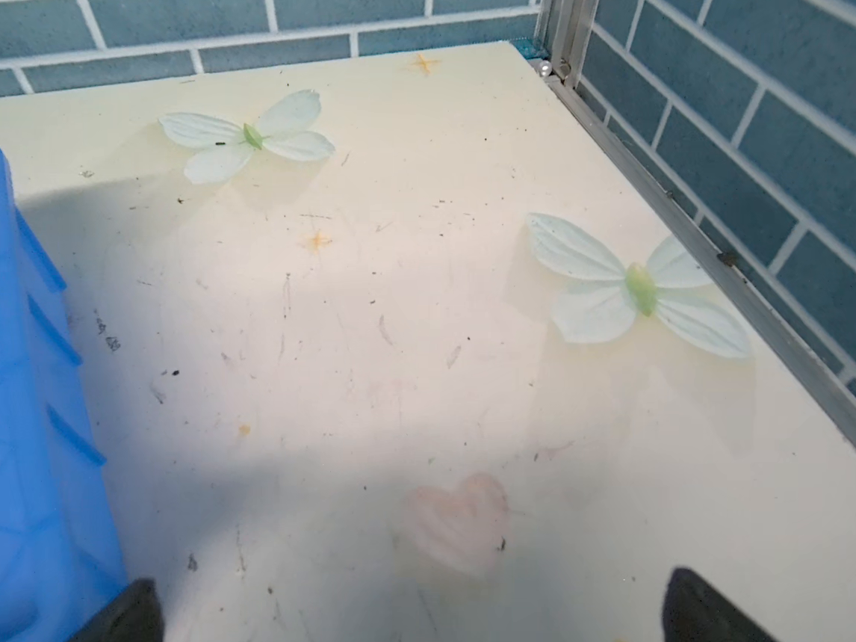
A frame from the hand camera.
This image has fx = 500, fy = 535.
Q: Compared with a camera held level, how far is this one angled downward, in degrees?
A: about 50°
